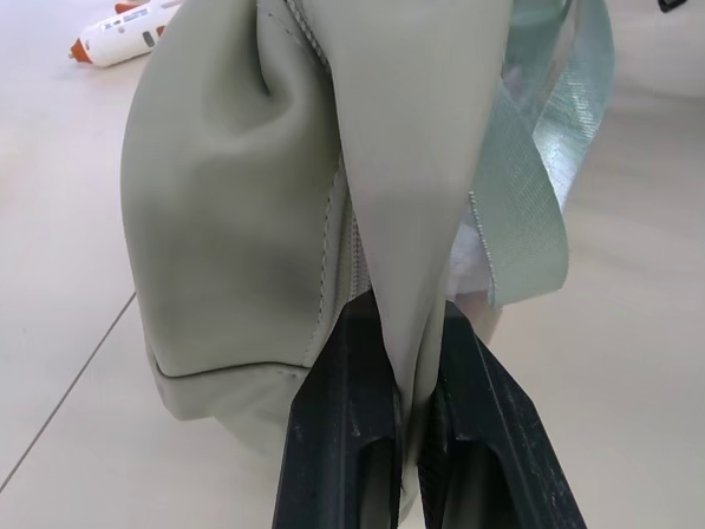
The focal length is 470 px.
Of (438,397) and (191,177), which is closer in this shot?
(438,397)

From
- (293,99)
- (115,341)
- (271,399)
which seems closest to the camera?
(293,99)

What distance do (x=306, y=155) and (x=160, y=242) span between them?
35 millimetres

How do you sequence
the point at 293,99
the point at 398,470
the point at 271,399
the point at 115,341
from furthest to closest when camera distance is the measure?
the point at 115,341 → the point at 271,399 → the point at 293,99 → the point at 398,470

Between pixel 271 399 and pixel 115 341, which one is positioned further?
pixel 115 341

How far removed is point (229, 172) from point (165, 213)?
0.050 ft

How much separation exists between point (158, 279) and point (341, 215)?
0.138 feet

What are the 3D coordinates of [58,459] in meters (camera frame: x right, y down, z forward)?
(-0.126, 0.084, 0.197)

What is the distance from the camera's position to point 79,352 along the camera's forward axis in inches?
8.95

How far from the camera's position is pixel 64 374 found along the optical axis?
0.221 meters

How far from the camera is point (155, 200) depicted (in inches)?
3.56

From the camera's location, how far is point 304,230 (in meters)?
0.096

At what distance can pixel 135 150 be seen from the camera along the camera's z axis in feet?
0.306

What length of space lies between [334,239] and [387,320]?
3.4 centimetres

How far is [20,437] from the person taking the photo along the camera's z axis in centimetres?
20.5

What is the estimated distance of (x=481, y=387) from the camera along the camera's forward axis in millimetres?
62

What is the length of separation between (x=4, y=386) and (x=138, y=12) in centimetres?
29.9

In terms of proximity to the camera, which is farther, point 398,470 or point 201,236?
point 201,236

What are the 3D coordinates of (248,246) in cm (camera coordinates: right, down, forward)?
(-2.1, -0.4, 9.7)

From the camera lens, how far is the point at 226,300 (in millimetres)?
106

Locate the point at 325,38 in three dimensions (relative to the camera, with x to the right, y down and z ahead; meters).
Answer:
(-0.004, -0.035, 0.072)

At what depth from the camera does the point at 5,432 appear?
0.679ft

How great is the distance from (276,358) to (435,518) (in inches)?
2.46
